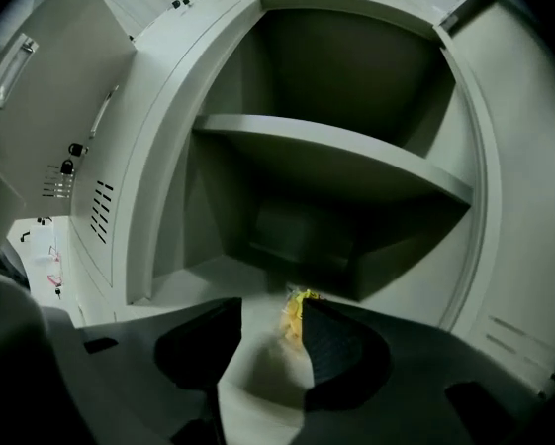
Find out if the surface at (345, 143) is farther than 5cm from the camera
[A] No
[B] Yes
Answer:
B
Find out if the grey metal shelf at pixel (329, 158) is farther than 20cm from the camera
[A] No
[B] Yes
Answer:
A
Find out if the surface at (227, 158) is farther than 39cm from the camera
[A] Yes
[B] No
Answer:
B
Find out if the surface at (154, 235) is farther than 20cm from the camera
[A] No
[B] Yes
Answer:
A
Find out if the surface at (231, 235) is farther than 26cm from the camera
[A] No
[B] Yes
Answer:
B
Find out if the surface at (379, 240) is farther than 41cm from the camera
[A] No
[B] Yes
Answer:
A
